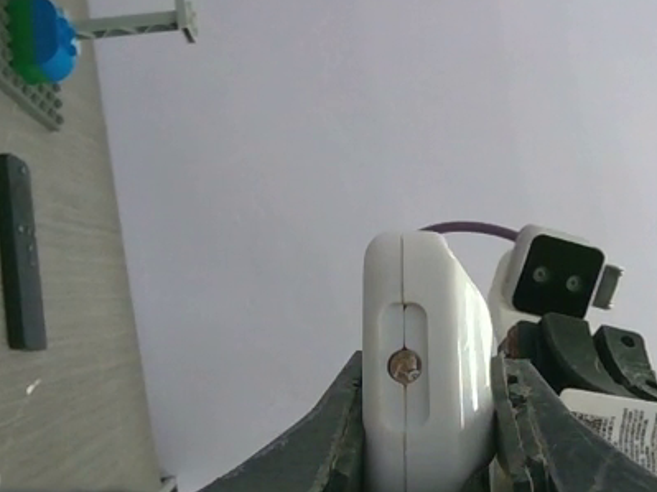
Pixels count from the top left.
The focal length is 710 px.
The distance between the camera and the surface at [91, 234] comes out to 78 cm.
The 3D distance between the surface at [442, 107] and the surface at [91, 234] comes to 44 cm.
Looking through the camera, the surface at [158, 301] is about 91 cm away.
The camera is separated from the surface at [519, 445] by 9 cm.
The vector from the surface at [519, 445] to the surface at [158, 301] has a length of 85 cm.
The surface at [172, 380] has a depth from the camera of 90 cm.
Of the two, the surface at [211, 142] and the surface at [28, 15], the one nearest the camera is the surface at [28, 15].
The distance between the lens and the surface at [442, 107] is 92 cm.
